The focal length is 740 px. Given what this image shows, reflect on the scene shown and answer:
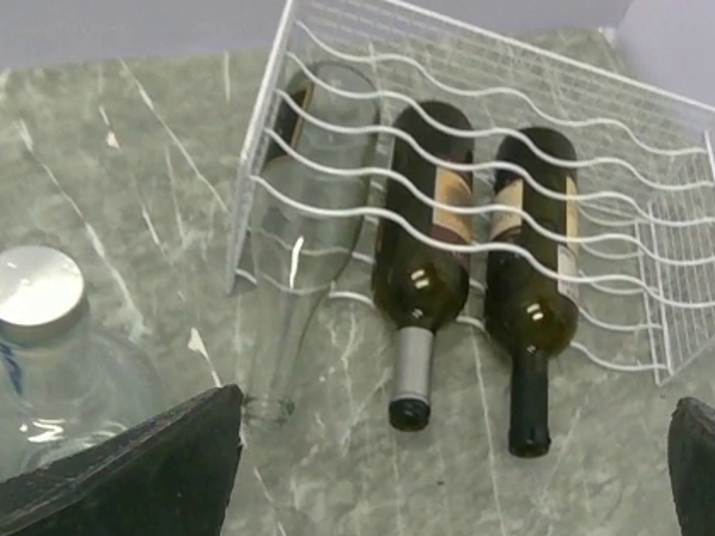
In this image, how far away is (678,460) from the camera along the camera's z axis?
0.430 ft

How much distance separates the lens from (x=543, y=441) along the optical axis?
0.497 meters

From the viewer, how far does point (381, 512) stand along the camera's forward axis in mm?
494

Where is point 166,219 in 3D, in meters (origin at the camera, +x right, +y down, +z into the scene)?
(-0.143, -0.036, 0.601)

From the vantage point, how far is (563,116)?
0.798 metres

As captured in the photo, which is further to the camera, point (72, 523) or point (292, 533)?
point (292, 533)

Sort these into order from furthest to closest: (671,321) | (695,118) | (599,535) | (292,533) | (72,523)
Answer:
(695,118), (671,321), (599,535), (292,533), (72,523)

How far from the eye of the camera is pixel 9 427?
1.069 ft

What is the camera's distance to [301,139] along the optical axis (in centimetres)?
54.6

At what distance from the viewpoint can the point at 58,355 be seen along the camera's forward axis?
0.290 meters

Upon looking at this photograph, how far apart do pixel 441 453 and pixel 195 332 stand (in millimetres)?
196

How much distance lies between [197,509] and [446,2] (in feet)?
2.436

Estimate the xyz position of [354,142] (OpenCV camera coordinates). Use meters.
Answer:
(0.000, -0.091, 0.557)

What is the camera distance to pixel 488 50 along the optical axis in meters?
0.829

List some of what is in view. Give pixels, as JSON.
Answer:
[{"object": "clear bottle", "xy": [306, 193]}]

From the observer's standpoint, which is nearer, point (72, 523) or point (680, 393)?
point (72, 523)

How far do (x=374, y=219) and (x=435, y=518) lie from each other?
247mm

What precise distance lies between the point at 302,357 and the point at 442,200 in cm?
15.8
